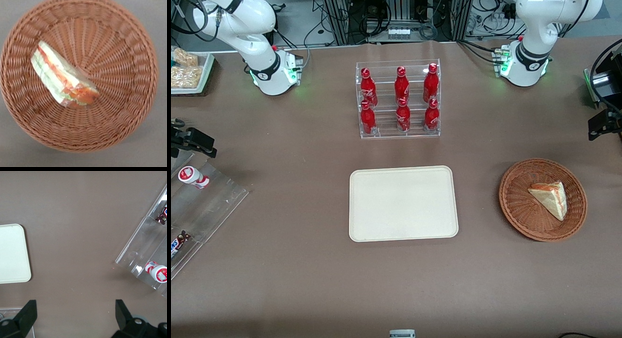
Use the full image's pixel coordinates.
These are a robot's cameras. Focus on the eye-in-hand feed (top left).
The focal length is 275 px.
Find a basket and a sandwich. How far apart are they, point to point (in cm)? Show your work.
Basket: pixel (122, 117), depth ≈ 54.9 cm
Sandwich: pixel (64, 74), depth ≈ 44.8 cm
Offset in the image plane ≈ 13.0 cm
Depth offset = 54.9 - 44.8 = 10.1 cm
Straight-line distance = sqrt(offset in the image plane^2 + depth offset^2) = sqrt(13.0^2 + 10.1^2) = 16.5 cm
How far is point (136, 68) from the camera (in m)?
0.536
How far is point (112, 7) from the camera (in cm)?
47.7
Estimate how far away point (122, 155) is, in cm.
59.9
